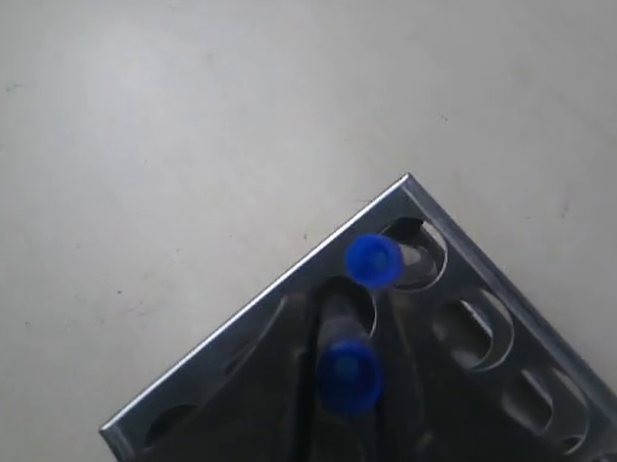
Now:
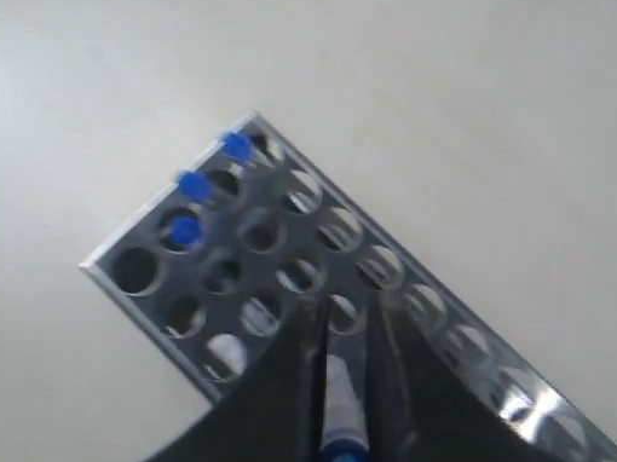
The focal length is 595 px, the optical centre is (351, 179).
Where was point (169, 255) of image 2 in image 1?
hidden
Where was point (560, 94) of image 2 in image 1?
out of view
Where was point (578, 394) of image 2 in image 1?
out of view
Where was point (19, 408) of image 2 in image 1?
out of view
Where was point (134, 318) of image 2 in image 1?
out of view
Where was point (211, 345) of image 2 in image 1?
out of view
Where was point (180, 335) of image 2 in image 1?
out of view
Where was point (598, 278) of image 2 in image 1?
out of view
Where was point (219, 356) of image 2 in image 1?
out of view
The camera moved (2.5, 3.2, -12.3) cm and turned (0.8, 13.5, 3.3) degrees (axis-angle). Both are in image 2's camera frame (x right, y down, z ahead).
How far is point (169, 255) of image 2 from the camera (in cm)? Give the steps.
Match in image 1: hidden, so can't triangulate
Depth by eye ~ 26.8 cm
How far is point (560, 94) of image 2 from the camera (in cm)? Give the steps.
Match in image 1: out of view, so can't triangulate
Depth by eye ~ 41.5 cm
